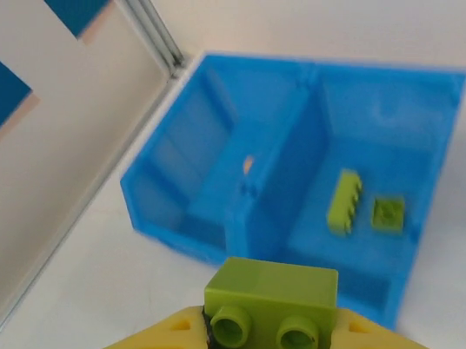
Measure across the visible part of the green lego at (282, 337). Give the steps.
True span ≈ 2.7 cm
Opposite edges: (213, 337), (329, 337)
Span in pixels = 329 - 213 = 116 px
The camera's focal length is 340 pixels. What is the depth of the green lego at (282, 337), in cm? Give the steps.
Distance = focal length * true span / span in pixels = 340 * 2.7 / 116 = 7.9 cm
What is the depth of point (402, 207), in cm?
36.0
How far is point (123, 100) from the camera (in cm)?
63.2
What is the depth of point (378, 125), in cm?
40.1
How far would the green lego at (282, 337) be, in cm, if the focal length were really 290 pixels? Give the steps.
Distance = focal length * true span / span in pixels = 290 * 2.7 / 116 = 6.8 cm
